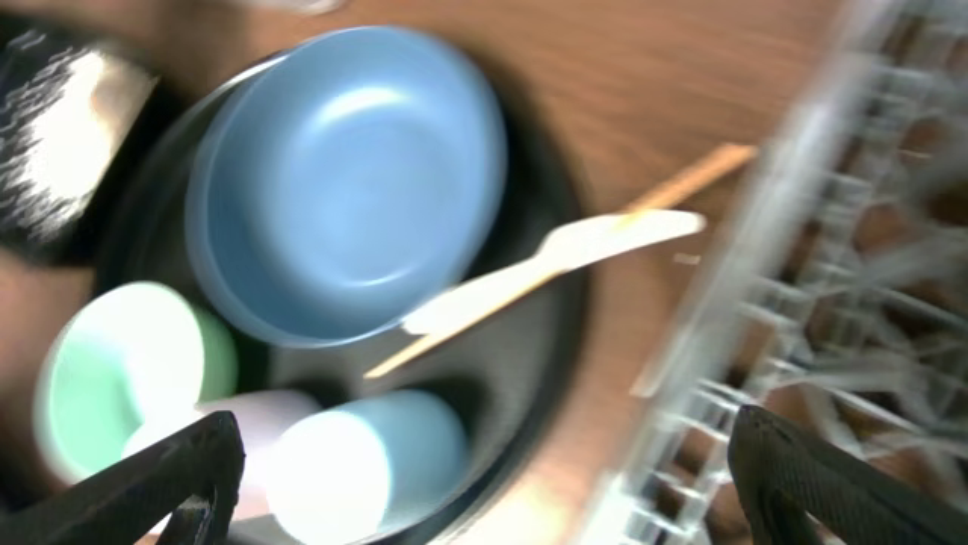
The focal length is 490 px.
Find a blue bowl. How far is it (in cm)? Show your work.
Location: (348, 183)
Edge pixels: (265, 73), (425, 299)
Span in the image = √((425 − 265)² + (299 − 73)²) = 277 px
Physical span ≈ 18.5 cm
Depth = focal length × physical span / span in the image = 490 × 18.5 / 277 = 32.7 cm
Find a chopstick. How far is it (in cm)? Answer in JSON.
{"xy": [731, 156], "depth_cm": 28.5}
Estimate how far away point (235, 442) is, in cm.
9.4
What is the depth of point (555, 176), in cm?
30.3
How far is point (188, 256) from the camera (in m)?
0.368
